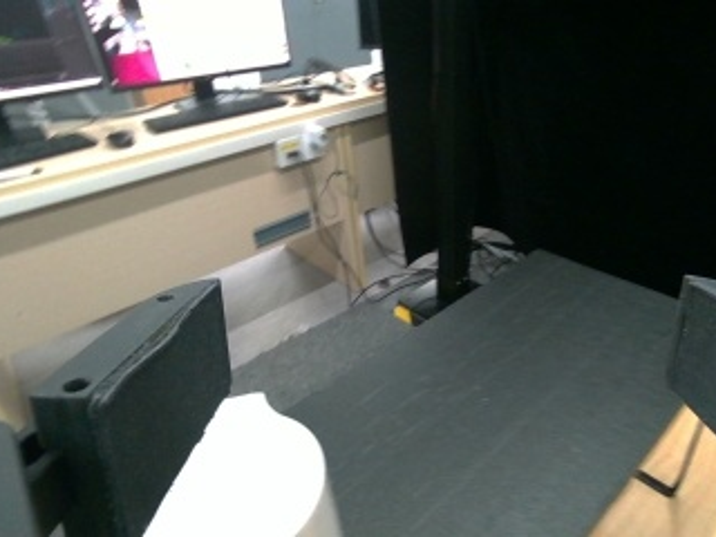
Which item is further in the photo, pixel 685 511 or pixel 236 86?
pixel 236 86

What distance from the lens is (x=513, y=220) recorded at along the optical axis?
4.929 feet

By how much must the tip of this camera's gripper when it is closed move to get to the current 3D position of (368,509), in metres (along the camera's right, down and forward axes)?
(-0.007, 0.249, 0.402)

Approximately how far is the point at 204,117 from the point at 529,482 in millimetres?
1476

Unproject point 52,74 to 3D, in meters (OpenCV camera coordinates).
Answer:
(-0.912, -0.581, 1.513)

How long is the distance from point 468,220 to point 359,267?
1.634 feet

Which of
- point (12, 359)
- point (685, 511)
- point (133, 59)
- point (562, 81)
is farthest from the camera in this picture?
point (12, 359)

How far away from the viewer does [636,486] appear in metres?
0.513

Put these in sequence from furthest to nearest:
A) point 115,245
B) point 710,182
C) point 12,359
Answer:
point 12,359, point 115,245, point 710,182

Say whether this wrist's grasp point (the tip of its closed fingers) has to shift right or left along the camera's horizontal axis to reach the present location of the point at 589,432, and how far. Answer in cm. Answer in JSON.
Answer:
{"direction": "right", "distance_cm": 26.1}

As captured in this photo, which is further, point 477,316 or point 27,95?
point 27,95

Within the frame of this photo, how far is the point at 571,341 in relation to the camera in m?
0.706

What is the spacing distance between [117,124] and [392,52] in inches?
37.73

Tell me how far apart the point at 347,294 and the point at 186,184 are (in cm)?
80.9

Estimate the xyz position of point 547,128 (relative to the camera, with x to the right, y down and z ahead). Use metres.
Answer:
(0.517, -0.381, 1.285)

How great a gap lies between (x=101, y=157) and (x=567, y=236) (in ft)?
4.260

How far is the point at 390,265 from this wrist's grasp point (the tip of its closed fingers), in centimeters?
205.8

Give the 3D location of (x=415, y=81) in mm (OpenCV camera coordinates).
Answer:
(172, -554, 1427)

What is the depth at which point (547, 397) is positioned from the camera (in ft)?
2.026

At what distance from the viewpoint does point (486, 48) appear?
1.376 metres

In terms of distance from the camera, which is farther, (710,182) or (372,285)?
(372,285)

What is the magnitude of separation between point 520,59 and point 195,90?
3.870 ft

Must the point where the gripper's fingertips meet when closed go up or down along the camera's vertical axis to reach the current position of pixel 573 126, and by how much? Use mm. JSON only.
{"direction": "up", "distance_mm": 373}

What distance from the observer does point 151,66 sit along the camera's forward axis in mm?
1641

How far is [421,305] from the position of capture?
187.3 centimetres

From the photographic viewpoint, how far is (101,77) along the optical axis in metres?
1.581

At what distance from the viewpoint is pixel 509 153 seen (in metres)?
1.419
